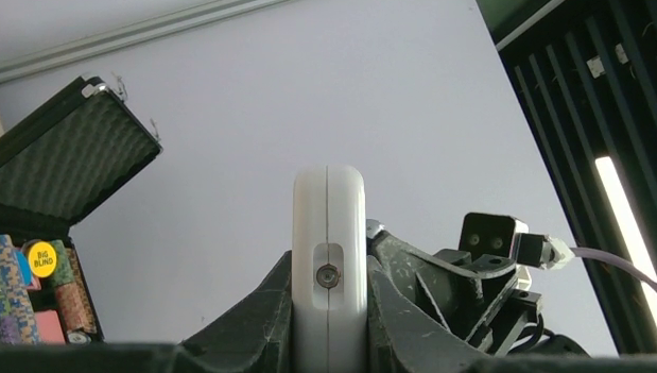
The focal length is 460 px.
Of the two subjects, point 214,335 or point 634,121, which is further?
point 634,121

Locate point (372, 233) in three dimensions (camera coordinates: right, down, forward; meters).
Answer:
(0.021, 0.023, 0.220)

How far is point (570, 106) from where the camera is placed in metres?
2.335

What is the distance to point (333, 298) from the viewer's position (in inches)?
3.94

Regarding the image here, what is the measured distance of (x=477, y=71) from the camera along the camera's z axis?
954 mm

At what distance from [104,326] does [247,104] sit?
0.474 meters

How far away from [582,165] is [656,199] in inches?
19.21

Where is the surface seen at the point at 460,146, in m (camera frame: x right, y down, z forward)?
(0.265, -0.081, 0.926)

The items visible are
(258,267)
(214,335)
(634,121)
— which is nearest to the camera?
(214,335)

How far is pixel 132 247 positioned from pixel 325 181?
79.6cm

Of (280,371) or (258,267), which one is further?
(258,267)

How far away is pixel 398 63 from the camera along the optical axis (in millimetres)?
933

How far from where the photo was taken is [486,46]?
0.965 metres

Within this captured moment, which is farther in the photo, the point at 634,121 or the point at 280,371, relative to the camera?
the point at 634,121

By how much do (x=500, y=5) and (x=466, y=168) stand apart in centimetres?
154.3

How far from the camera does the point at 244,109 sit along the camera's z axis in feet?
2.874

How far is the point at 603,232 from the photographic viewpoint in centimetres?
242.8

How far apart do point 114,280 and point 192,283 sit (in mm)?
136

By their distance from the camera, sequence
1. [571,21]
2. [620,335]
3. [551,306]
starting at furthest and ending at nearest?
[620,335]
[571,21]
[551,306]

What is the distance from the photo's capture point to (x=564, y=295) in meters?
0.919

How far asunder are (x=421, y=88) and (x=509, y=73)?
206.8cm

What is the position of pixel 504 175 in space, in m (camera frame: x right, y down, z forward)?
(0.358, -0.021, 0.931)

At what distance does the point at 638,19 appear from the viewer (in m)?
1.916
